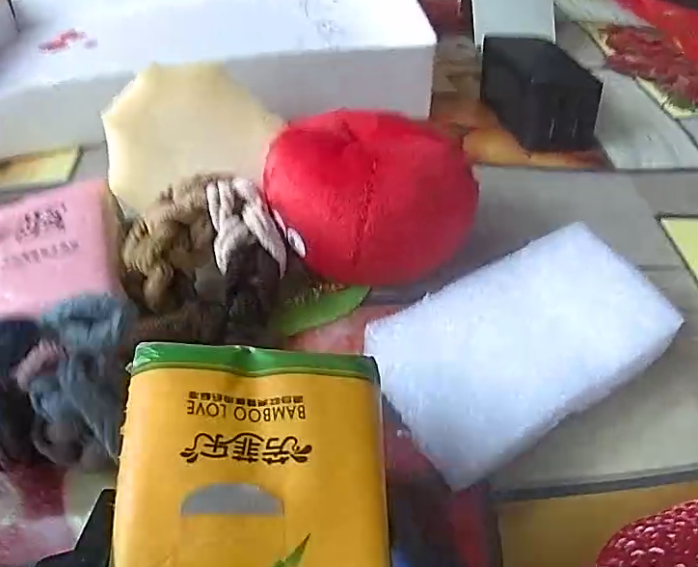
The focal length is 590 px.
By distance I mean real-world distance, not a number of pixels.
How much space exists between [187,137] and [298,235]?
0.058m

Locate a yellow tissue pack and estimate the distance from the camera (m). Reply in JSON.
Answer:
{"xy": [253, 527], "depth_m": 0.090}

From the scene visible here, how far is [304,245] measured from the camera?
0.178 m

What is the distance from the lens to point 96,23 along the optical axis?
40.4cm

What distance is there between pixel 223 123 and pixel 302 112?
81 mm

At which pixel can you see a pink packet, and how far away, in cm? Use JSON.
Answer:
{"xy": [45, 253], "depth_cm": 17.4}

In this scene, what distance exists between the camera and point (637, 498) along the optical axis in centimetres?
14.1

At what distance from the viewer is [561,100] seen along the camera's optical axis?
0.255 metres

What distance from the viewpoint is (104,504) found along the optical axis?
9.5 centimetres

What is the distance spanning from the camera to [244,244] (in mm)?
179

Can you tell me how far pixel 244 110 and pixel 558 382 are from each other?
0.138m

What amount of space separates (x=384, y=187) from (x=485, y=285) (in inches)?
1.58

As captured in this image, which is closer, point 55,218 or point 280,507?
point 280,507

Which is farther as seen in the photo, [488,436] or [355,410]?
[488,436]

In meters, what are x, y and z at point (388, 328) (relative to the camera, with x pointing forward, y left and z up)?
(0.159, -0.011, -0.012)

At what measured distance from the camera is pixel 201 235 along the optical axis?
18.1cm

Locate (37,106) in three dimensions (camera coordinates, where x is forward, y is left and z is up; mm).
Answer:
(248, 145, 89)

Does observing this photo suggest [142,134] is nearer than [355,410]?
No

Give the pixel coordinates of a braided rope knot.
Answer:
[204, 253]

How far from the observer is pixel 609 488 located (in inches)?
5.67

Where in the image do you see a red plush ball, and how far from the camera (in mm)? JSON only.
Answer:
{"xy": [368, 195], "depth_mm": 164}

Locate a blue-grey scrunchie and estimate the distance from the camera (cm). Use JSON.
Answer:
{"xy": [40, 392], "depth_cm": 13.4}
